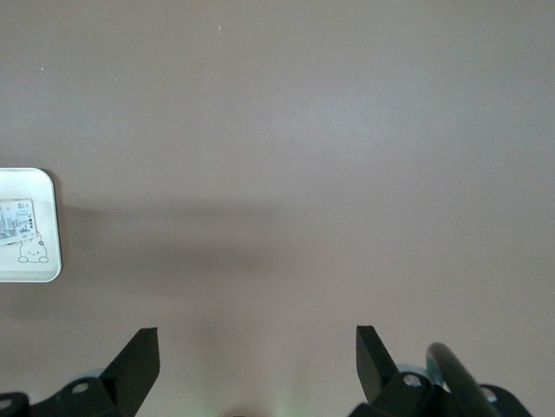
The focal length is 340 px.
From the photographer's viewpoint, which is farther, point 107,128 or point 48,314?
point 48,314

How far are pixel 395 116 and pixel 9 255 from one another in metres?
0.771

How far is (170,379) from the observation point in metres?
0.686

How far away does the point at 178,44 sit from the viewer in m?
0.580

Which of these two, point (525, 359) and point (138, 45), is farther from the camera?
point (525, 359)

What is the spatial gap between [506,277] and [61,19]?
3.050 feet

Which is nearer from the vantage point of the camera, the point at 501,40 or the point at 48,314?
the point at 501,40

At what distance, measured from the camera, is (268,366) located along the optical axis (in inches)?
26.53

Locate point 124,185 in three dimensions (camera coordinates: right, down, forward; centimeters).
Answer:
(-28.9, -4.5, 62.3)

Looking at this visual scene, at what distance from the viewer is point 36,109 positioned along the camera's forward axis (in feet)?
1.984

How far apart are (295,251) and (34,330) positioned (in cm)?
55.8

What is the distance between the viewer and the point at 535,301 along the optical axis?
2.076 ft

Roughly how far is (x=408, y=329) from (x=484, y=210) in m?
0.266

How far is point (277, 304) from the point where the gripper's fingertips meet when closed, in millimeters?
503

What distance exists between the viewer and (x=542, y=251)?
0.616 m

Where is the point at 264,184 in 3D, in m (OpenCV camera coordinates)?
(-0.028, -0.046, 0.615)

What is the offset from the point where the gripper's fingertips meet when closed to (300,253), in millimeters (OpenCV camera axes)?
(50, 22, 469)

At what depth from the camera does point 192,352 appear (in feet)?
2.211

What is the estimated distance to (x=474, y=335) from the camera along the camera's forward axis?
0.648 m

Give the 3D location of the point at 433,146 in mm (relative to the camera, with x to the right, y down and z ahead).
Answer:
(272, -112, 593)

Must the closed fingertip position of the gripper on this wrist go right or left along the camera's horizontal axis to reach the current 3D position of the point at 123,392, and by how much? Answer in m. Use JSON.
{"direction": "left", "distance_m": 0.044}

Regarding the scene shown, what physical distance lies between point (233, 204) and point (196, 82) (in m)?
0.225

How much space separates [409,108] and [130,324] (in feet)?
2.201

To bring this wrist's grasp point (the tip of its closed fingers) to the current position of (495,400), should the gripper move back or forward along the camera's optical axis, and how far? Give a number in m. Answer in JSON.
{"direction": "back", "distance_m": 0.071}

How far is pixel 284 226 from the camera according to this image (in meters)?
0.626
